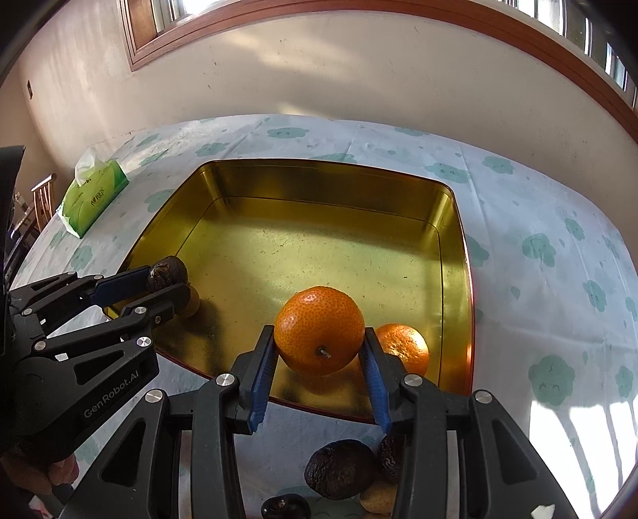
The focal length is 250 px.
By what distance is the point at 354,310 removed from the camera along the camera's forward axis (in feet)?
0.343

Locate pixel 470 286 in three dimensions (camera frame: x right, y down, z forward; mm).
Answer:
(86, 8, 118)

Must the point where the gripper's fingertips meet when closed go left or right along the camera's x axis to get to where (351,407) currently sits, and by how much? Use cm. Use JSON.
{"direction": "right", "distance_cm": 2.0}

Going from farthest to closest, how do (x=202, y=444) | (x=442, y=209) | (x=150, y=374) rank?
(x=442, y=209) → (x=150, y=374) → (x=202, y=444)

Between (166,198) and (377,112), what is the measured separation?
0.433 meters

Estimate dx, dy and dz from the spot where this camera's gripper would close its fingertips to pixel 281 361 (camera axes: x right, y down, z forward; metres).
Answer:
(-0.024, 0.022, 0.023)

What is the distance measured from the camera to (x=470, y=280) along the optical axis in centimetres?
12.0

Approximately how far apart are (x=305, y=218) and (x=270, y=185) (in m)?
0.048

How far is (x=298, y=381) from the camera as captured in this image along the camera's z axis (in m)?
0.144

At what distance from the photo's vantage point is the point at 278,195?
232 millimetres

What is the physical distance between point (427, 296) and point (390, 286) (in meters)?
0.030

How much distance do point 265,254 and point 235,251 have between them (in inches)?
1.16

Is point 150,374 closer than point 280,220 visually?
Yes

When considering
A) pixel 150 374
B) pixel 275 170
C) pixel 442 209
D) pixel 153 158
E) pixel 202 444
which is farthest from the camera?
pixel 153 158

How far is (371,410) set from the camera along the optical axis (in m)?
0.128

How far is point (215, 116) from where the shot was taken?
54.8cm

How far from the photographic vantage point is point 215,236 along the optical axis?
0.720 feet

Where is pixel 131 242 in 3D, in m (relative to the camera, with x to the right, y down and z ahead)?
(-0.220, -0.034, 0.230)

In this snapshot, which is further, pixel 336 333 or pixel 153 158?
pixel 153 158

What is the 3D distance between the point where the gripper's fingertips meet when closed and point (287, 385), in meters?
0.043

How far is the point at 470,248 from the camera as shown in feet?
0.638

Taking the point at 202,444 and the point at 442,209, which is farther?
the point at 442,209

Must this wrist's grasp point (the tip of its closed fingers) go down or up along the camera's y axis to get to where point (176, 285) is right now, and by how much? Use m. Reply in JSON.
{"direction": "up", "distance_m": 0.027}

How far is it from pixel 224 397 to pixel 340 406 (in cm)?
9.0

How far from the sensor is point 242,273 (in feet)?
0.637

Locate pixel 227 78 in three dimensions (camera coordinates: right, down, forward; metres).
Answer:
(-0.224, -0.481, 0.446)

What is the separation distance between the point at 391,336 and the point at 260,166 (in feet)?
0.591
